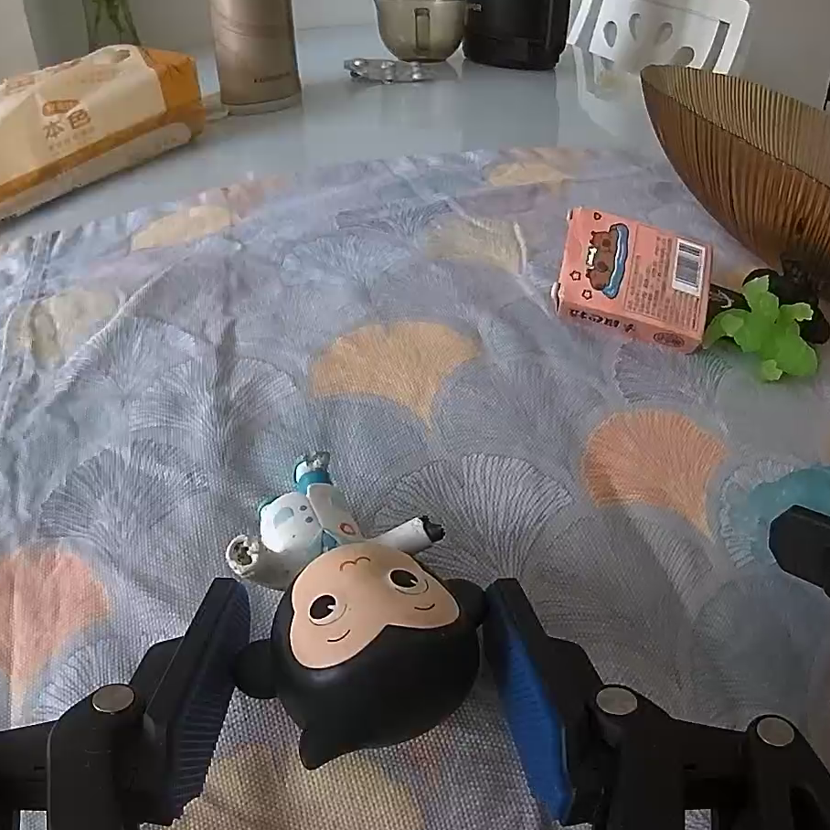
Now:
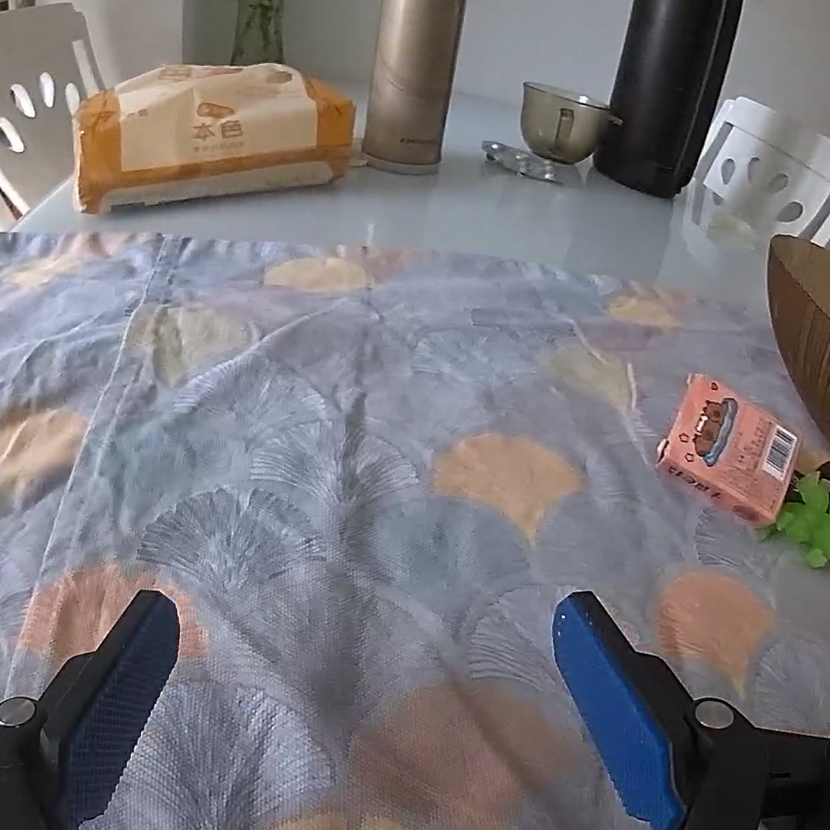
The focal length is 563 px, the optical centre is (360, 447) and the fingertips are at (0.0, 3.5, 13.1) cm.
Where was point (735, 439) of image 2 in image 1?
[634, 264]
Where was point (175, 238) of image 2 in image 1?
[44, 235]
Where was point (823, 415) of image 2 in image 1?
[739, 227]
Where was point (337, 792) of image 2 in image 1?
[256, 724]
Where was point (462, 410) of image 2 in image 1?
[336, 311]
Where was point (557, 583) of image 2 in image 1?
[460, 455]
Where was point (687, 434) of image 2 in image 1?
[579, 271]
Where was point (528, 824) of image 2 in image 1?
[473, 723]
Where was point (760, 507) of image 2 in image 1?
[681, 330]
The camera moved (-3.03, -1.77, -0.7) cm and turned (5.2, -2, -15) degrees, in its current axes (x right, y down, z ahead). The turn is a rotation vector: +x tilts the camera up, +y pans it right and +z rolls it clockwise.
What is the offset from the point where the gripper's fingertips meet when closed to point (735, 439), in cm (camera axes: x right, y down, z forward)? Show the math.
Same point in image 1: (634, 264)
Lens distortion: too large to triangulate
Depth by eye ≈ 18.4 cm
Right of the camera ≈ 14.6 cm
Down from the camera ≈ -0.3 cm
From the fingertips = (right, down, depth) - fingertips = (14.6, -0.3, 18.4) - (0.0, 3.5, 13.1) = (14.6, -3.8, 5.3) cm
Between the fingers? no
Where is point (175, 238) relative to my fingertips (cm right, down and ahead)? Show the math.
Same point in image 1: (44, 235)
Lens distortion: too large to triangulate
Depth by eye ≈ 29.1 cm
Right of the camera ≈ -10.5 cm
Down from the camera ≈ -11.8 cm
From the fingertips = (right, down, depth) - fingertips = (-10.5, -11.8, 29.1) - (0.0, 3.5, 13.1) = (-10.5, -15.3, 16.0) cm
Between the fingers? no
